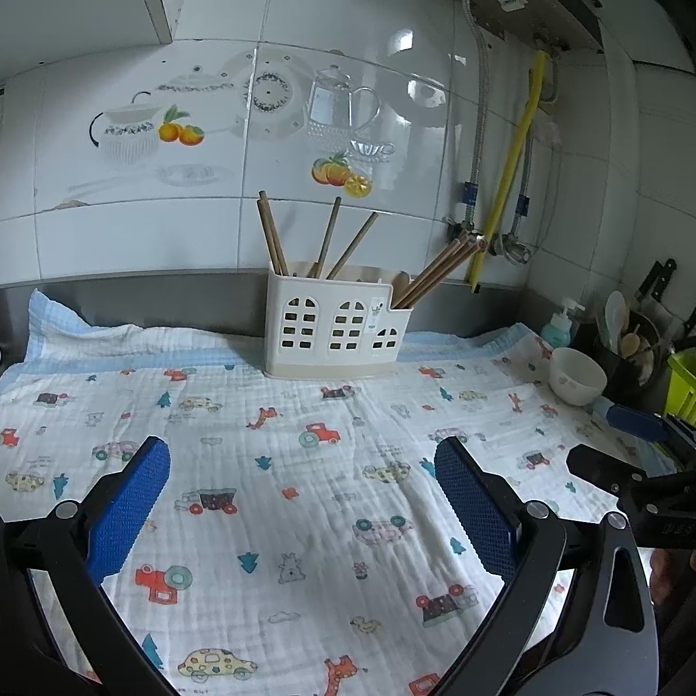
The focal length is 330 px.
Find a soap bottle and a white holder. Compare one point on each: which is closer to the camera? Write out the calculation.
Soap bottle: at (555, 332), depth ≈ 50.8 cm
White holder: at (326, 330), depth ≈ 41.0 cm
Comparison: 41.0 < 50.8
Answer: white holder
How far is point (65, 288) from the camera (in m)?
0.401
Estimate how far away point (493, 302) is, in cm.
61.7
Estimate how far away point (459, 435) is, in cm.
36.6
